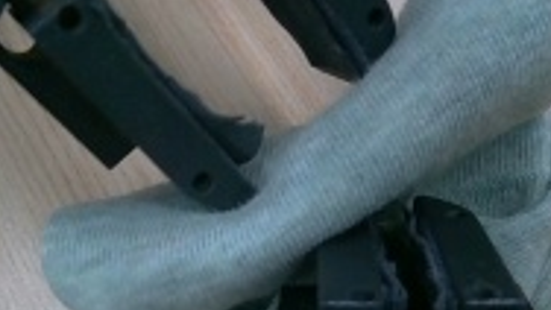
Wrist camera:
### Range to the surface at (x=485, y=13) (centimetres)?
Approximately 7.4cm.

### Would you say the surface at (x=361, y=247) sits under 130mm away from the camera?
Yes.

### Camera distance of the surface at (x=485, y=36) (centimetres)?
Around 7.3cm.

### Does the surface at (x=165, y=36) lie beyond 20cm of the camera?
No.

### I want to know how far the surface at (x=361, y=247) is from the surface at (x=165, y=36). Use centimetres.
9.7cm or so.

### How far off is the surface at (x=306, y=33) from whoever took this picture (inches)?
It's about 4.2in away.

